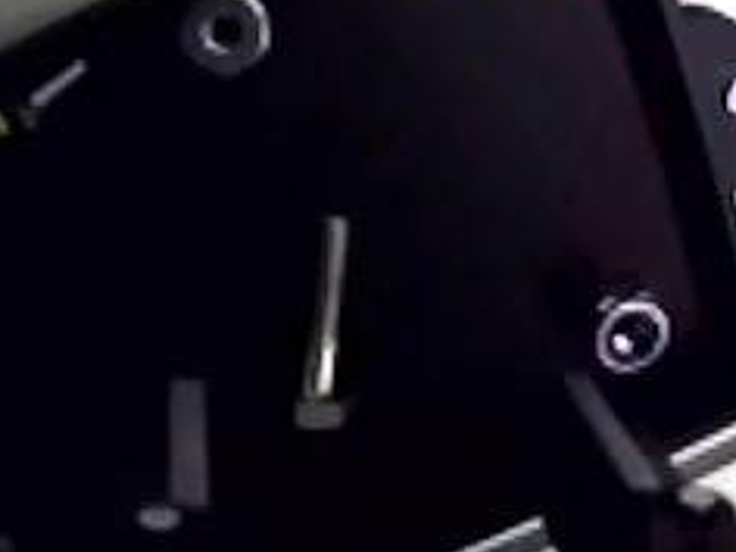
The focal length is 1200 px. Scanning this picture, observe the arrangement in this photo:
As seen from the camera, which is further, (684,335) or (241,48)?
(684,335)

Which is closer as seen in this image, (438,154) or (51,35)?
(51,35)

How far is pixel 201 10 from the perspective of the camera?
0.760ft

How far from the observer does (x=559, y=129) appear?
25.5 cm

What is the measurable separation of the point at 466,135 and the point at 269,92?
0.043 meters

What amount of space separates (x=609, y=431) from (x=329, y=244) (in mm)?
102

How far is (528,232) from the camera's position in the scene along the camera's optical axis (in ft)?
0.863

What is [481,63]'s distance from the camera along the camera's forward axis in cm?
24.7

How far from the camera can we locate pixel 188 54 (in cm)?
23.6

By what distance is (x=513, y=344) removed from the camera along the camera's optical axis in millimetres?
271

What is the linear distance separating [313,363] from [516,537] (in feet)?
0.295

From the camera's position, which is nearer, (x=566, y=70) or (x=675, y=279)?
(x=566, y=70)

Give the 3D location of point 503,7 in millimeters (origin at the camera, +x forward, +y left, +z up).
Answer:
(243, -29, 55)

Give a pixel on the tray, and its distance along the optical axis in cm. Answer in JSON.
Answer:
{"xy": [478, 48], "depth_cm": 24.6}

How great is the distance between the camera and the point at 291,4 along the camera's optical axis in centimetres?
23.5

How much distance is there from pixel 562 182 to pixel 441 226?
2.9cm

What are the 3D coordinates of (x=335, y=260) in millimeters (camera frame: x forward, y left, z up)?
(252, 7, 3)

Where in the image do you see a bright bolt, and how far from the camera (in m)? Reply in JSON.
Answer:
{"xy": [322, 316], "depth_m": 0.255}

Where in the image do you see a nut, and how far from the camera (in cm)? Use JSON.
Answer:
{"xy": [229, 29], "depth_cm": 23.5}

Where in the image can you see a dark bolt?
(182, 453)

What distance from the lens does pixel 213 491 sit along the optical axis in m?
0.274
